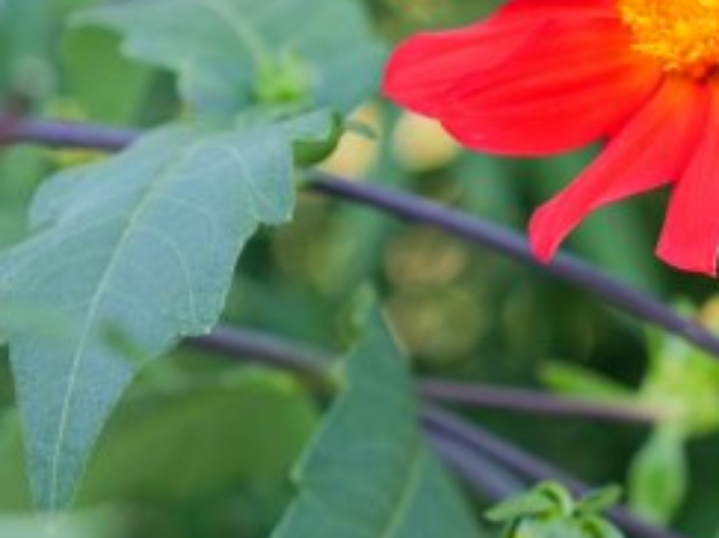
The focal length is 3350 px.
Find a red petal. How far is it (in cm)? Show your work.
Location: (525, 78)
Edges: (386, 81), (658, 78)
Apparent size = √((658 - 386)² + (81 - 78)²) = 272 px
Actual size ≈ 3.3 cm
Distance = focal length × actual size / apparent size = 3350 × 3.3 / 272 = 40.6 cm
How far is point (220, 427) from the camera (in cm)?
48.6
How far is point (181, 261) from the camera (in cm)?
37.9
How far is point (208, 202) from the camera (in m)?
0.385
